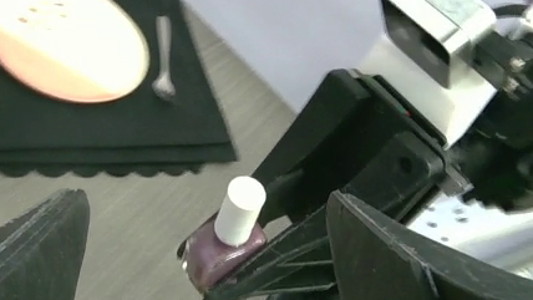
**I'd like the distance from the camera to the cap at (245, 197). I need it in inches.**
Around 7.6 in.

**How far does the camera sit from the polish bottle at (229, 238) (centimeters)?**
Around 20.6 cm.

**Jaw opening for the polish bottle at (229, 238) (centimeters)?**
Around 2.5 cm.

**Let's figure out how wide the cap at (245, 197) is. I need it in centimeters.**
Around 1.5 cm.

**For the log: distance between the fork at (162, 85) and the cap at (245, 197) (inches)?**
Around 19.2 in.

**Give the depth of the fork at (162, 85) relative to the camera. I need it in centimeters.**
Around 66.4 cm.

